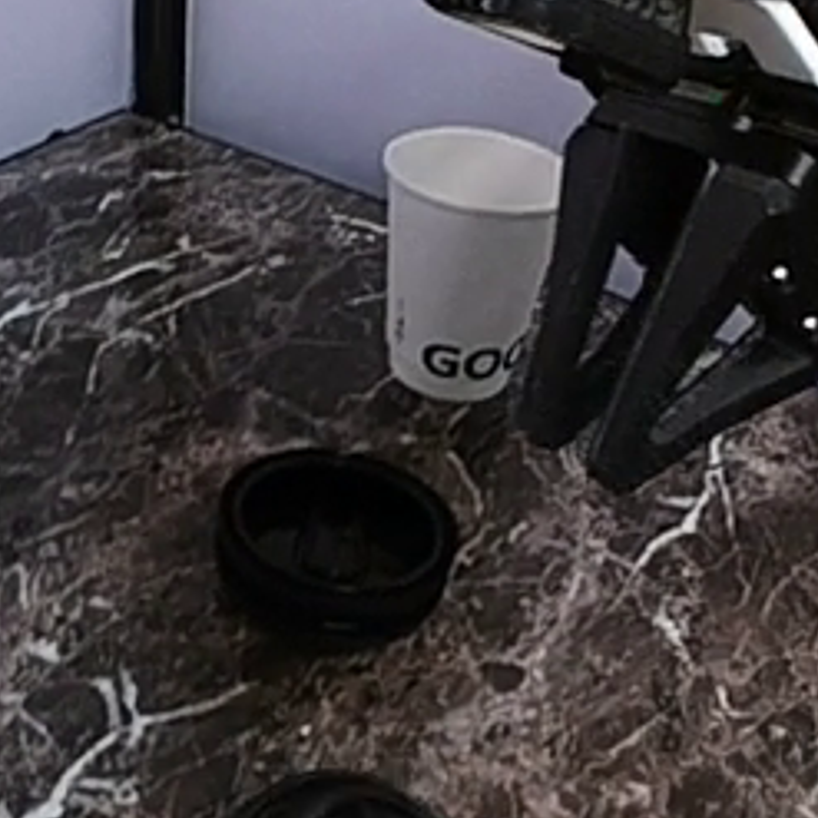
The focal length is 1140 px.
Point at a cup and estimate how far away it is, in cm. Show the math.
Position in the image: (475, 193)
Edges: (473, 130), (473, 402)
Apparent size = 402 - 130 = 272 px
True size ≈ 13.0 cm
Distance from the camera = focal length · true size / apparent size = 1140 · 13.0 / 272 = 54.5 cm
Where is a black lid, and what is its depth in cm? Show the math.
Position in the image: (332, 548)
Edges: (216, 532), (451, 568)
Apparent size = √((451 - 216)² + (568 - 532)²) = 238 px
True size ≈ 8.6 cm
Distance from the camera = focal length · true size / apparent size = 1140 · 8.6 / 238 = 41.2 cm
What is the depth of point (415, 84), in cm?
72.5
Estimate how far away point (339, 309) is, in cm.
59.8
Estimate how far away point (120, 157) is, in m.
0.733
